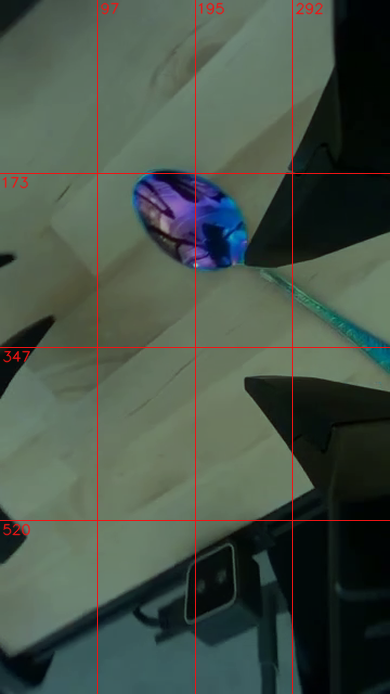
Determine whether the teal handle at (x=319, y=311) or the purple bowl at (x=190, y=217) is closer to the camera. purple bowl
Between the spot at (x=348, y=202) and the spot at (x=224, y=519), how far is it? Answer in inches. 9.6
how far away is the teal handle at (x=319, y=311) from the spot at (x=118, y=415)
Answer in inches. 5.7
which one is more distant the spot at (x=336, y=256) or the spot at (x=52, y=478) spot at (x=52, y=478)
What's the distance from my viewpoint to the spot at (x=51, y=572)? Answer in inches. 11.6
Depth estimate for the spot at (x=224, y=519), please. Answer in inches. 10.1
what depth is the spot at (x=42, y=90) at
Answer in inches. 7.3
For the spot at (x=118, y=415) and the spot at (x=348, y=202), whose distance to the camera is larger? spot at (x=118, y=415)
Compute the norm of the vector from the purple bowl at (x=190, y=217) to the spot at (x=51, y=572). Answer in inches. 12.0
